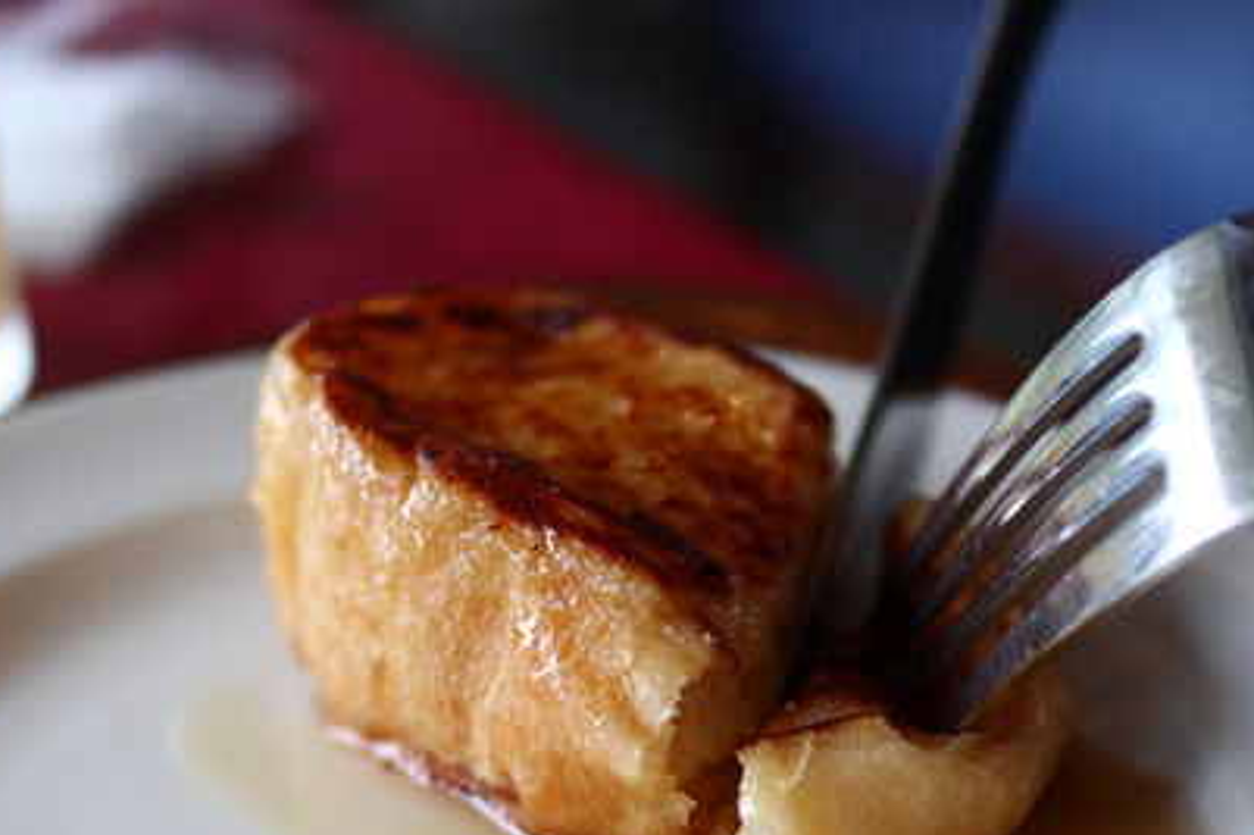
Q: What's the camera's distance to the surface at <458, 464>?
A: 32.1 centimeters
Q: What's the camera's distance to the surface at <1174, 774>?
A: 32.3 centimeters
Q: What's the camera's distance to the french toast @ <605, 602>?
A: 31.0 centimeters
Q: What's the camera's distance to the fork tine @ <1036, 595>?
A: 30.8 centimeters
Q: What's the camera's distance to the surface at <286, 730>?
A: 34.2 centimeters
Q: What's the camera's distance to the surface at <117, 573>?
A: 35.9 centimeters
